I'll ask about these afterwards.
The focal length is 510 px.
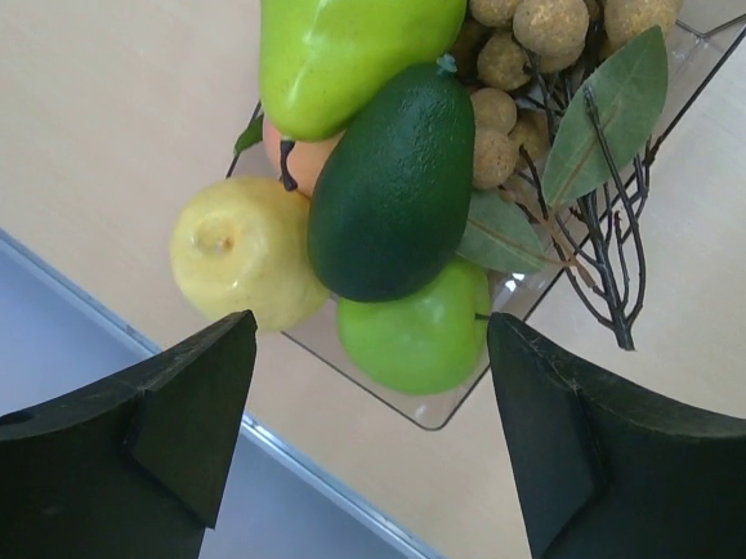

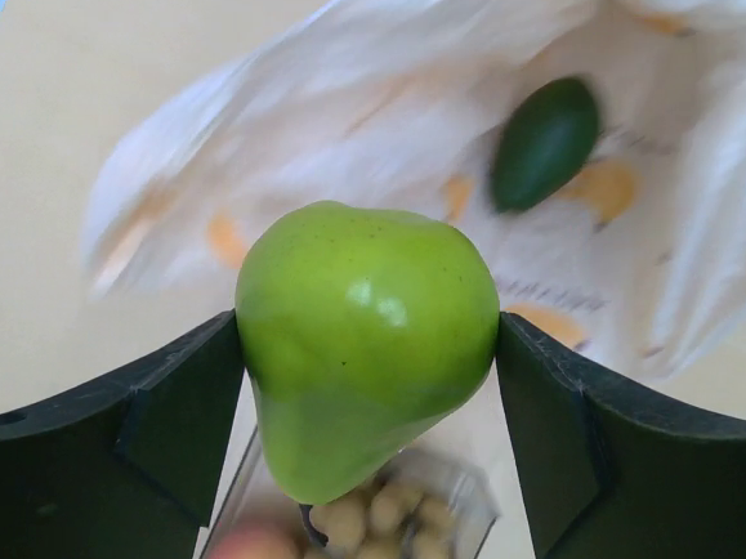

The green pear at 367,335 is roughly 6.9 centimetres across.
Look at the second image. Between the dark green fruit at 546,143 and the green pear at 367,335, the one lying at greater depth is the dark green fruit.
